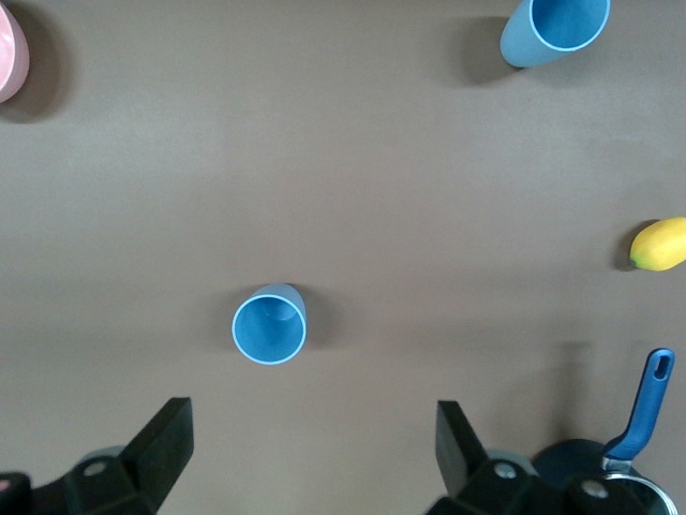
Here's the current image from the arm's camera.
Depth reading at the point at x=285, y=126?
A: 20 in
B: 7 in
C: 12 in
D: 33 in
A
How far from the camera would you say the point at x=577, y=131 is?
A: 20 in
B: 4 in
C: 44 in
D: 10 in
A
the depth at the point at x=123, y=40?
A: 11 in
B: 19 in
B
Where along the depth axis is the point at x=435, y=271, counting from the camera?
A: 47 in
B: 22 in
B
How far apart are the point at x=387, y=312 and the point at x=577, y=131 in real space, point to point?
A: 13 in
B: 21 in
A
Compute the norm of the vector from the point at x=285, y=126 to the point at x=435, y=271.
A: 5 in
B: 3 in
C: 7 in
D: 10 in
D
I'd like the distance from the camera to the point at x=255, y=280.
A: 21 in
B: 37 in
A
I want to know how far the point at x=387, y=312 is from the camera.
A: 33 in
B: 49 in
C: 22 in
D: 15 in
C
